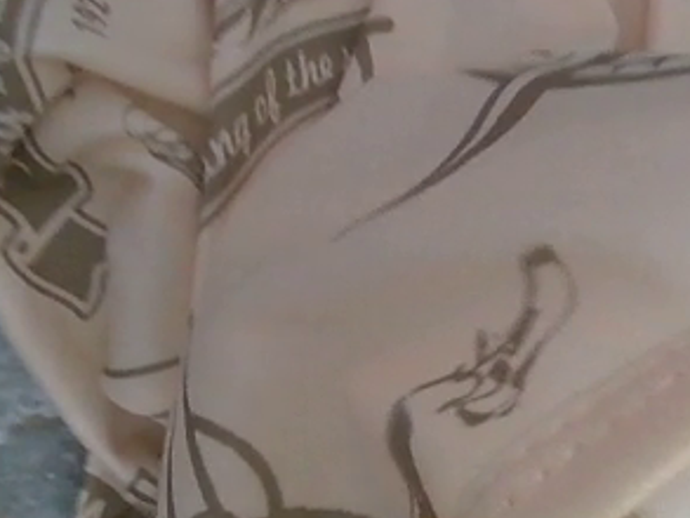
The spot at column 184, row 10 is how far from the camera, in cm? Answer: 19.8 centimetres
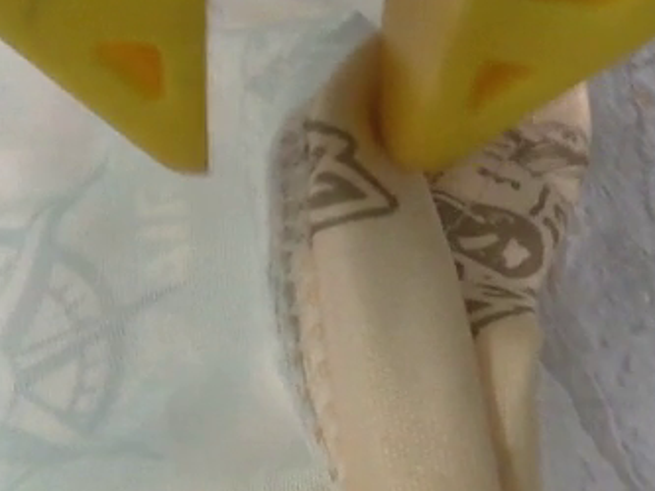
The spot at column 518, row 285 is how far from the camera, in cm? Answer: 8.4 centimetres
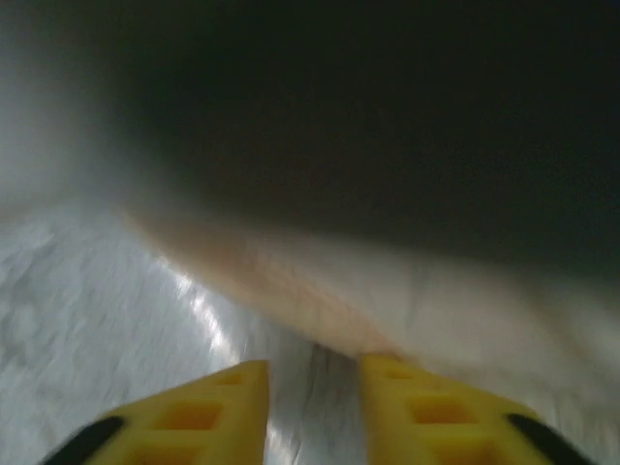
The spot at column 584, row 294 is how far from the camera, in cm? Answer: 9.8 centimetres
